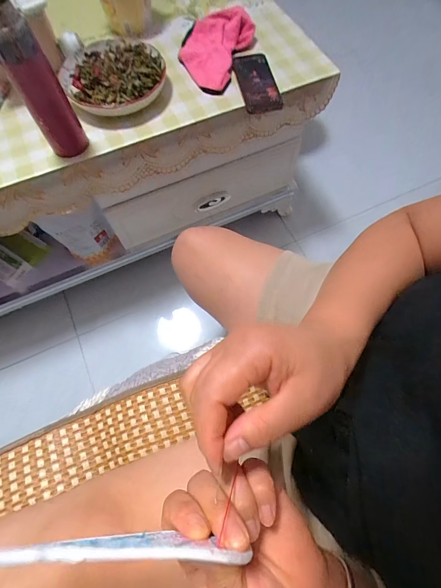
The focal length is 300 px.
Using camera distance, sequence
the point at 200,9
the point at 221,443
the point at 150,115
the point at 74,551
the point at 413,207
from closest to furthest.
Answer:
the point at 74,551 → the point at 221,443 → the point at 413,207 → the point at 150,115 → the point at 200,9

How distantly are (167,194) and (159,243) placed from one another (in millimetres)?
199

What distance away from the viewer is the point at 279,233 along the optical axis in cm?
114.8

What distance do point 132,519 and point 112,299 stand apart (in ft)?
2.58

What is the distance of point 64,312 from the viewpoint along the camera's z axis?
3.143 ft

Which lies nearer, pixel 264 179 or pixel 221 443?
pixel 221 443

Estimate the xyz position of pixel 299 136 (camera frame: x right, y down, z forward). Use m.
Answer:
(0.213, -0.425, 0.808)

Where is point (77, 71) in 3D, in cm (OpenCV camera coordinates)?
(-29.9, -46.4, 62.5)

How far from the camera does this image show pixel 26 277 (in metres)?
0.87

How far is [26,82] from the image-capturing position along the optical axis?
1.511 feet

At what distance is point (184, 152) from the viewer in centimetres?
66.4

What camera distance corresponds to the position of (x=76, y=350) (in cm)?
95.9

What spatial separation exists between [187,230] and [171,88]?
1.140 ft

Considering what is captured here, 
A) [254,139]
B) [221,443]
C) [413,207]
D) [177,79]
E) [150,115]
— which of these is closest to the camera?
[221,443]

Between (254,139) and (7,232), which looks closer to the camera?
(7,232)

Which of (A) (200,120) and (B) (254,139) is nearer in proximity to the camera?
(A) (200,120)

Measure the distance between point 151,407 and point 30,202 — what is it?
0.47m

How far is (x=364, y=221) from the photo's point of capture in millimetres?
1153

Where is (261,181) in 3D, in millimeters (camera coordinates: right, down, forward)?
(130, -356, 944)

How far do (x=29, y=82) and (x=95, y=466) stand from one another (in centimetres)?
60.4

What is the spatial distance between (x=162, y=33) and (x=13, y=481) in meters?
0.99

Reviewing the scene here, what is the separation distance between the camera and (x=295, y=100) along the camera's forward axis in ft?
2.24

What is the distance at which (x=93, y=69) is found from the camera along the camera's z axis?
2.057ft
